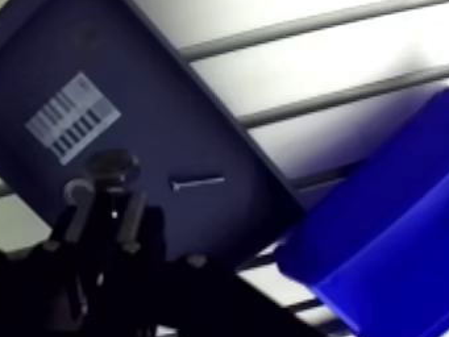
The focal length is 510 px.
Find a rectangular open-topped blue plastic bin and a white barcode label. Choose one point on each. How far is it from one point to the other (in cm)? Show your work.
Rectangular open-topped blue plastic bin: at (444, 213), depth: about 33.9 cm
White barcode label: at (78, 112), depth: about 29.6 cm
Offset in the image plane: about 25.9 cm
Depth offset = 33.9 - 29.6 = 4.3 cm
Total distance = sqrt(offset in the image plane^2 + depth offset^2) = sqrt(25.9^2 + 4.3^2) = 26.3 cm
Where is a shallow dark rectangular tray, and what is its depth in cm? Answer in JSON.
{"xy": [69, 36], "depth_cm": 27.9}
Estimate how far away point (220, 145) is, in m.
0.31
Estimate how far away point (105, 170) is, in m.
0.16
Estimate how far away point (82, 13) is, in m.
0.28
